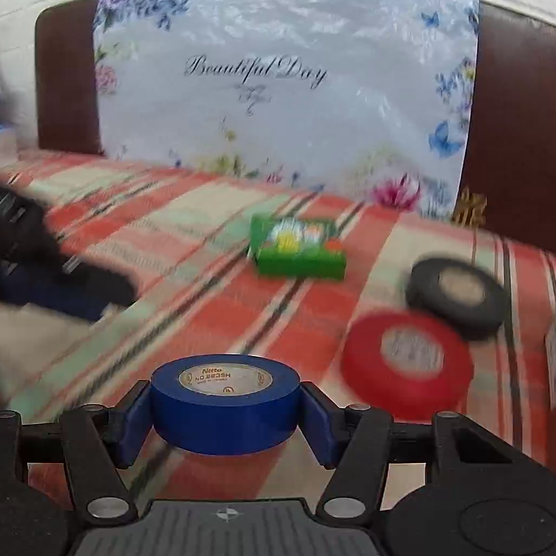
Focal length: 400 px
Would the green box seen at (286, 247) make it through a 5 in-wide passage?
Yes
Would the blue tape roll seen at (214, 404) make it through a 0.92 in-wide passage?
No
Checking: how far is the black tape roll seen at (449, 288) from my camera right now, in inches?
Roughly 9.2 in
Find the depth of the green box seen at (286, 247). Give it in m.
Roughly 0.262 m
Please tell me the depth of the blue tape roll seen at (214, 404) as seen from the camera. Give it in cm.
Roughly 10.7 cm
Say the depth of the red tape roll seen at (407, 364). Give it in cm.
Roughly 18.0 cm
